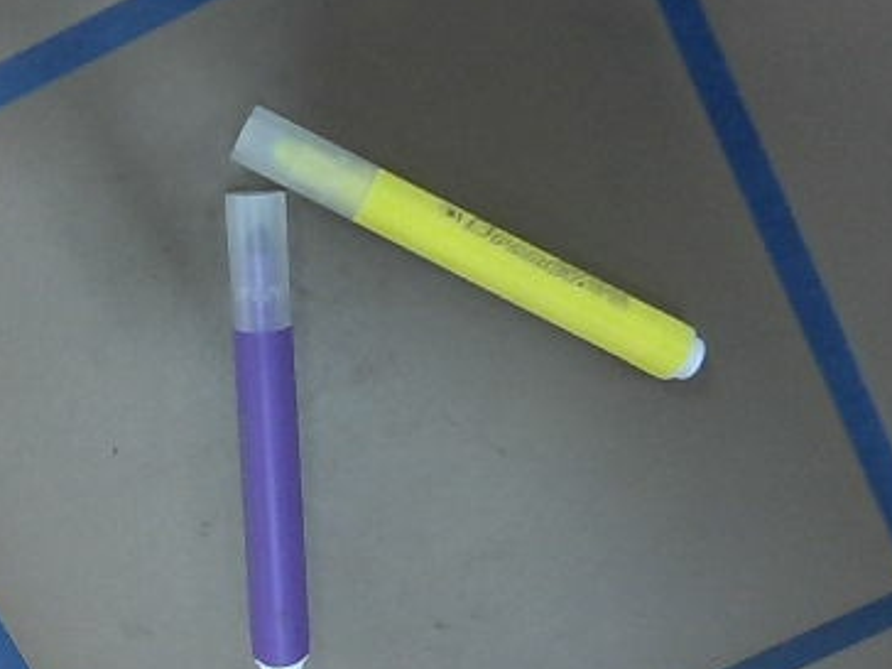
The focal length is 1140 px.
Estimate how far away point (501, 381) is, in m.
0.30
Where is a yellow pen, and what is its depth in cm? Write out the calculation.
Location: (395, 209)
Edges: (244, 132), (698, 363)
Size in pixels = √((698 - 244)² + (363 - 132)²) = 509 px
True size ≈ 13.0 cm
Distance from the camera = focal length · true size / size in pixels = 1140 · 13.0 / 509 = 29.1 cm
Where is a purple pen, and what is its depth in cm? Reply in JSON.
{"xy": [253, 214], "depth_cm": 28.7}
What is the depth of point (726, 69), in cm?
29.0
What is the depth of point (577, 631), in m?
0.32
